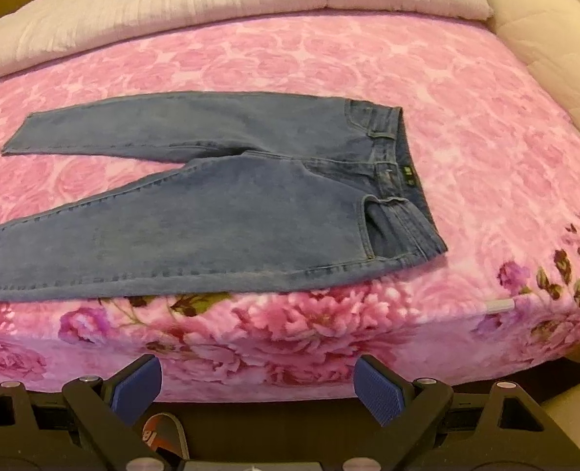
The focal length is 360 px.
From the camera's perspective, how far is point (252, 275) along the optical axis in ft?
1.54

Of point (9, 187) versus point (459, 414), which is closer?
point (459, 414)

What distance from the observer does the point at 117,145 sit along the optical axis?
64.9 centimetres

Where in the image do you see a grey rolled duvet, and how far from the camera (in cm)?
[208,0], 87.9 cm

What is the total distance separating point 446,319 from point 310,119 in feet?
1.36

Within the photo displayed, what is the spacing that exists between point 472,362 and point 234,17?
3.442 ft

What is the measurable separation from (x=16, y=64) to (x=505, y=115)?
1401mm

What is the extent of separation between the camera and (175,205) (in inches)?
21.45

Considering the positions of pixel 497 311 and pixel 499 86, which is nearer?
pixel 497 311

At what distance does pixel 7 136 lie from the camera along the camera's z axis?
727 mm

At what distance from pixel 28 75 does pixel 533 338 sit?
58.97 inches

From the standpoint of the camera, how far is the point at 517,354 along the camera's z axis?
554 mm

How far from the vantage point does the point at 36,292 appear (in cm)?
46.5

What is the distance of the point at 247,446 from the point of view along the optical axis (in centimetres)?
82.0

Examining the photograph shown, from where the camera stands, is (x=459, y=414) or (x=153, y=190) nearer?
(x=459, y=414)

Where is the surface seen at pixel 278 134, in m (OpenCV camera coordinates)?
(-0.017, -0.174, 0.619)

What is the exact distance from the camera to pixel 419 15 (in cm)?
95.2

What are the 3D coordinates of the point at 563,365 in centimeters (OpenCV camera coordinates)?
(84.2, 35.2, 82.8)
